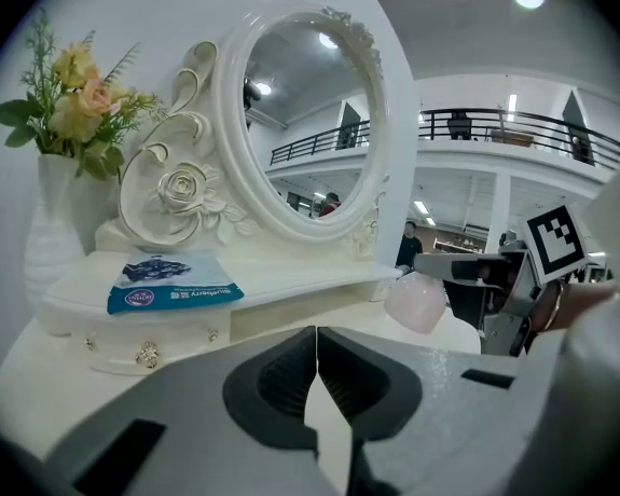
[request] Do you have the pink container in sight? Return a boolean.
[reply] True
[request] Estimate the camera's range to the spot at pixel [389, 122]. In centimeters, please. Leave out the unit.
[reply] 45.5
[request] How far off is the spot at pixel [195, 195] from the spot at pixel [452, 344]? In centimeters, please. Leave out the unit.
[reply] 54.0
